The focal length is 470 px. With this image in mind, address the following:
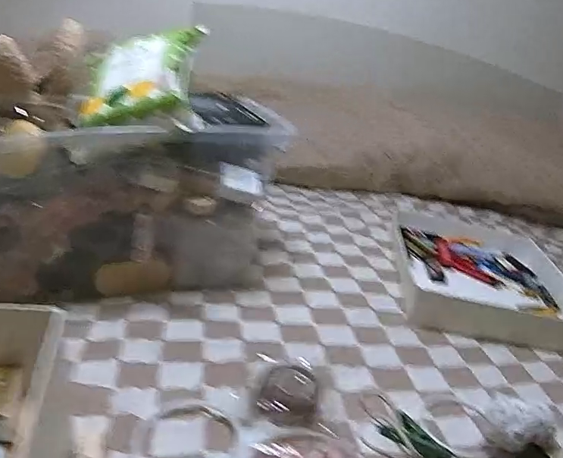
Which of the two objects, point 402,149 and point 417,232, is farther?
point 402,149

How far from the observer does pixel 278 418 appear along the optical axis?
33.5 cm

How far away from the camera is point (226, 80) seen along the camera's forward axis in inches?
43.10

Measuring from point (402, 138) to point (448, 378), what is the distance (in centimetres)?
68.3

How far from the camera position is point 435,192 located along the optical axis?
101.9 cm

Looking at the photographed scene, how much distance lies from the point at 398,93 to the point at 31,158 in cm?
108.2

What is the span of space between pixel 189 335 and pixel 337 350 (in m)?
0.148

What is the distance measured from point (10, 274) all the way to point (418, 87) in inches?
45.98

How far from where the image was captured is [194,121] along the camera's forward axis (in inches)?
17.15

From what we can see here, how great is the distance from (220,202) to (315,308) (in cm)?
16.0

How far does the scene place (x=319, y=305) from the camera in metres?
0.533

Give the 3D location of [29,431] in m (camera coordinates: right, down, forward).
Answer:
(-0.110, 0.079, 0.165)

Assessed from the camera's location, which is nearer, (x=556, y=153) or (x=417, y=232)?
(x=417, y=232)

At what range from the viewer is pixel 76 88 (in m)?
0.464

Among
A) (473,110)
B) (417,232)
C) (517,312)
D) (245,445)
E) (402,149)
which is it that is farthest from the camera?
(473,110)

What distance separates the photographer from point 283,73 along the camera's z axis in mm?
1244

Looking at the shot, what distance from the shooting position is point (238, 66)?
1222 millimetres

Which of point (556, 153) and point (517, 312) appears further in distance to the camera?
point (556, 153)

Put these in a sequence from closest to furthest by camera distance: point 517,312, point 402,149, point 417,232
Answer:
1. point 517,312
2. point 417,232
3. point 402,149

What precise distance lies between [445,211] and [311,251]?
44.3 cm

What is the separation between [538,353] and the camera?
49.1cm

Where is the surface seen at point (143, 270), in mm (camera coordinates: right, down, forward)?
(-158, 42, 519)

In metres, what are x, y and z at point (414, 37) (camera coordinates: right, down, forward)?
(0.361, -0.573, 1.236)
